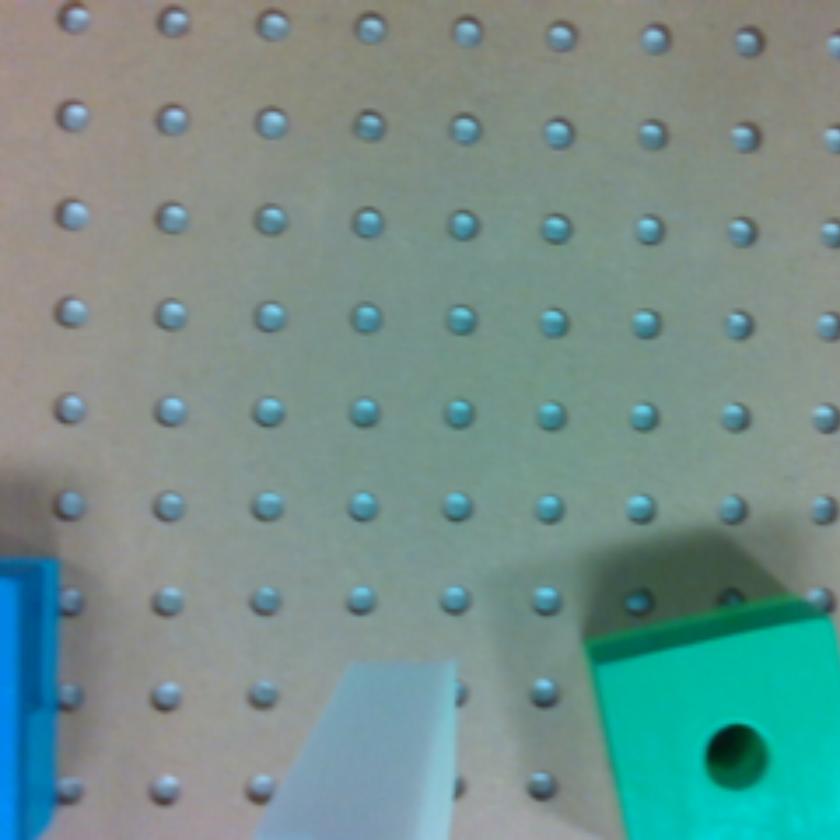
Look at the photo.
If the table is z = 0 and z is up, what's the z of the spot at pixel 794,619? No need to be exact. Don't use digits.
twenty-eight millimetres
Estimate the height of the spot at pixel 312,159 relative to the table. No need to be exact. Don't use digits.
zero millimetres
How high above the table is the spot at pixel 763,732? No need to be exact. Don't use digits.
thirty-one millimetres
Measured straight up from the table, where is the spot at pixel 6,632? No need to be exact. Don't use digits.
thirty millimetres
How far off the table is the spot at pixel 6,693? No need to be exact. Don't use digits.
twenty-nine millimetres
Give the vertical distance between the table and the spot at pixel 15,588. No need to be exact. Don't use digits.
twenty-nine millimetres
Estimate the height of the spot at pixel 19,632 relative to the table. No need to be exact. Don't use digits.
twenty-eight millimetres
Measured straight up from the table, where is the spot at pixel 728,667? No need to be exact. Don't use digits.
thirty-one millimetres
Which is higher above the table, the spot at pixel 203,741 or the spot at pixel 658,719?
the spot at pixel 658,719
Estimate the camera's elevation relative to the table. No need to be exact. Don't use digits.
two hundred eighty-nine millimetres
